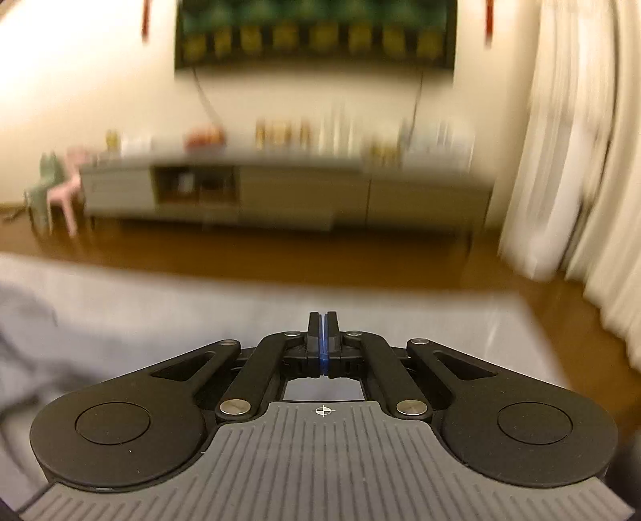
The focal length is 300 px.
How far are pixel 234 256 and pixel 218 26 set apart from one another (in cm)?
119.3

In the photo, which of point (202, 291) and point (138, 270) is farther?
point (138, 270)

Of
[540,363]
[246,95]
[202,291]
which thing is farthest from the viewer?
[246,95]

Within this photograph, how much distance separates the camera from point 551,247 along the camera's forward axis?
1334 millimetres

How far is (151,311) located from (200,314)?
81 mm

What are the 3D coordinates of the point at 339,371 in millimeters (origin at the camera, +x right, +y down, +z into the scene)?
(4, 36, 92)

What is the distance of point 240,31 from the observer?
3.607 feet

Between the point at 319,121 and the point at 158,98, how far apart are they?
0.979 m

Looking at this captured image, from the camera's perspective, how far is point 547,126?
1102mm

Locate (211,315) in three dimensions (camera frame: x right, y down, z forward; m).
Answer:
(-0.156, 0.074, 0.373)

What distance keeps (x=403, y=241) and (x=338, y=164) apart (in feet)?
1.848

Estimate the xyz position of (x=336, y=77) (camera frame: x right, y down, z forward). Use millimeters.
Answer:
(41, -942, 1338)

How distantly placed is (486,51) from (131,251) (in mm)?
2258

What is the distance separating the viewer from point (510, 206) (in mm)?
1486

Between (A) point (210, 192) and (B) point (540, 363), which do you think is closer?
(B) point (540, 363)

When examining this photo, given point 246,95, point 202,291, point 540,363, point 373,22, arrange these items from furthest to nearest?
point 246,95
point 373,22
point 202,291
point 540,363

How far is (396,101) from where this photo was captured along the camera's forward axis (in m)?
1.396

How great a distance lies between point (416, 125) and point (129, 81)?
1741 millimetres

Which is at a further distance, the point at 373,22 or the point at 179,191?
the point at 179,191

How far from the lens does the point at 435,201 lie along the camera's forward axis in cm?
130.1

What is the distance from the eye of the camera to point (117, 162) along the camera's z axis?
122.7cm

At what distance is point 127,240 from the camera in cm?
145.4

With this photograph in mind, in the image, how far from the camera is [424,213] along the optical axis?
133.2 centimetres
